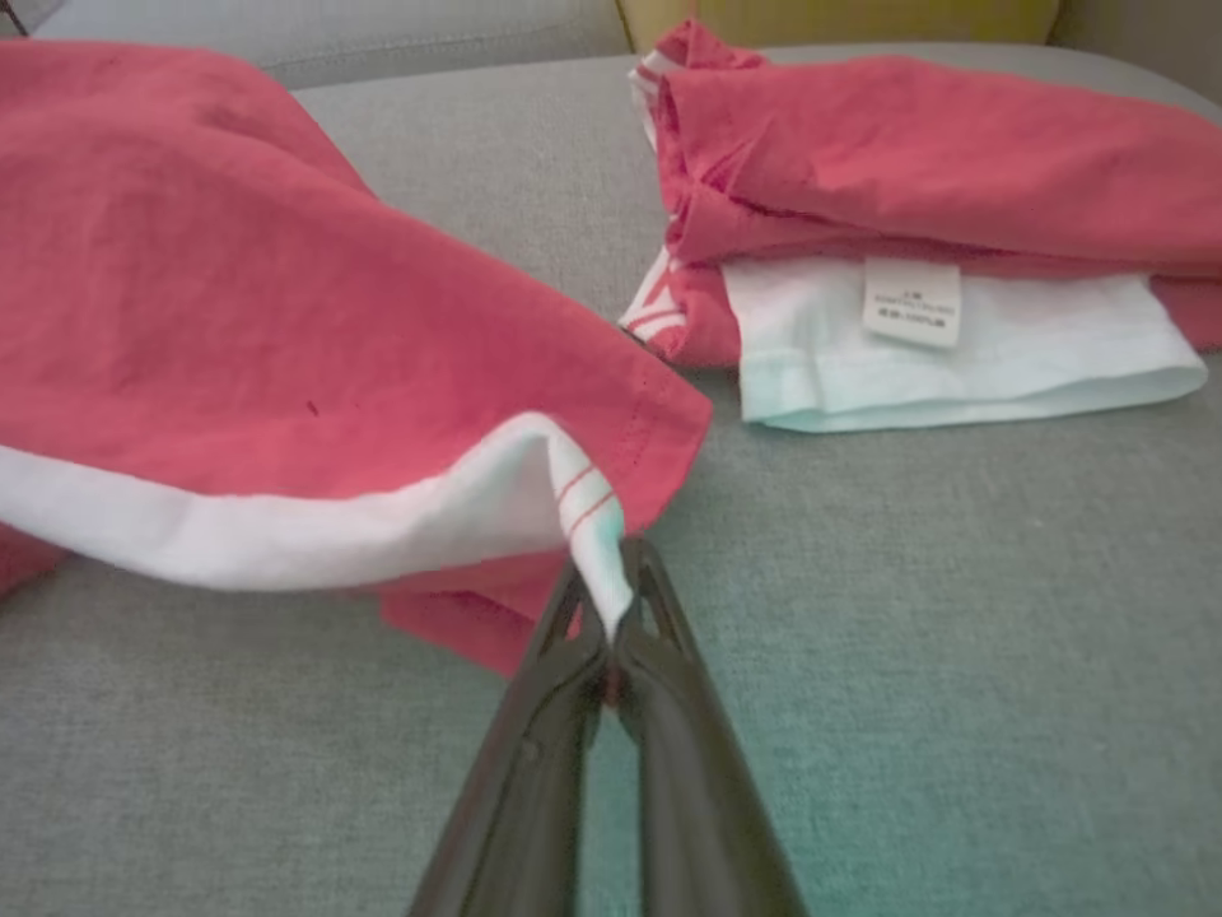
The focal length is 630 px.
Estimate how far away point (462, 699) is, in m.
0.138
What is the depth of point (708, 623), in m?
0.144
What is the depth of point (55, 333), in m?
0.145
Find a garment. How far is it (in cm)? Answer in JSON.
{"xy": [159, 364], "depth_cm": 14.5}
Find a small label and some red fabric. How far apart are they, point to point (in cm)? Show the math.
Small label: pixel (912, 288), depth ≈ 17.3 cm
Red fabric: pixel (900, 157), depth ≈ 18.0 cm
Difference across the image ≈ 4.1 cm
Depth difference = 18.0 − 17.3 = 0.7 cm
Straight-line distance = √(difference across the image² + depth difference²) = √(4.1² + 0.7²) = 4.2 cm
